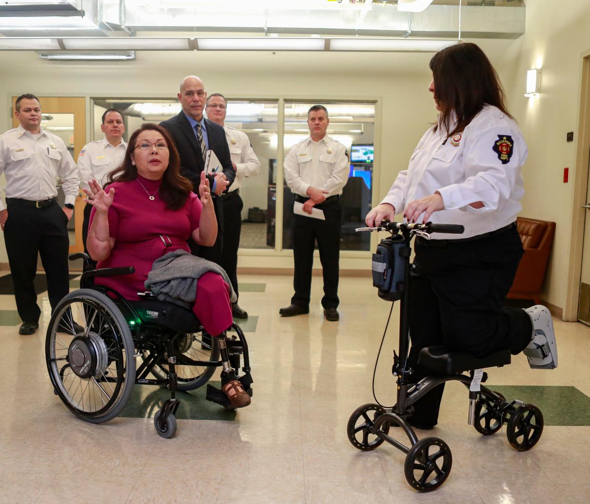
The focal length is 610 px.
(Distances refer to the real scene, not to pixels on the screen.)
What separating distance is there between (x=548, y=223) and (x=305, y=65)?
317 centimetres

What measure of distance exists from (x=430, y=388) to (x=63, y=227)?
298 cm

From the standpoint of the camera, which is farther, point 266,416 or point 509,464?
point 266,416

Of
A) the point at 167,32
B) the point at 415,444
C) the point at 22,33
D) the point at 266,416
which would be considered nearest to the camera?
the point at 415,444

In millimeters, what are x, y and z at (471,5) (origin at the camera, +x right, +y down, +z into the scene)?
(1616, -2256, 5562)

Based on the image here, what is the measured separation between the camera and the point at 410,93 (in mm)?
6816

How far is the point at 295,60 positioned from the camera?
6.68m

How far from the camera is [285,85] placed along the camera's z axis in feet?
22.4

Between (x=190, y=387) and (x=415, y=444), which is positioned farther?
(x=190, y=387)

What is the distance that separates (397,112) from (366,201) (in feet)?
3.50

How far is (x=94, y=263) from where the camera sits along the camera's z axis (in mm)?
2832

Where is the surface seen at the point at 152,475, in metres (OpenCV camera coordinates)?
(-0.48, 0.76, 2.06)

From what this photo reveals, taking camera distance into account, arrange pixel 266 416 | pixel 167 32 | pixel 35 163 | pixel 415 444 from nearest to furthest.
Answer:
pixel 415 444, pixel 266 416, pixel 35 163, pixel 167 32

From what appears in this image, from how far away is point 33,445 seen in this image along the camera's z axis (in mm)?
2287

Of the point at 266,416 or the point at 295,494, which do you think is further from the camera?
the point at 266,416

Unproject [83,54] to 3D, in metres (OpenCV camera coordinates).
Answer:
(-2.29, -2.13, 6.58)

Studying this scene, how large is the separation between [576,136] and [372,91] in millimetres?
2733

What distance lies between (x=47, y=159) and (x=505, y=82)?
442 cm

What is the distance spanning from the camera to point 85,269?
9.27 ft

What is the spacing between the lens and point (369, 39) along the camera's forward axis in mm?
5574

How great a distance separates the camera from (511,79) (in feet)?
19.5

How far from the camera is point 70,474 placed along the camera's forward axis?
2061 mm

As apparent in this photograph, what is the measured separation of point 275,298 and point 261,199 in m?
2.05
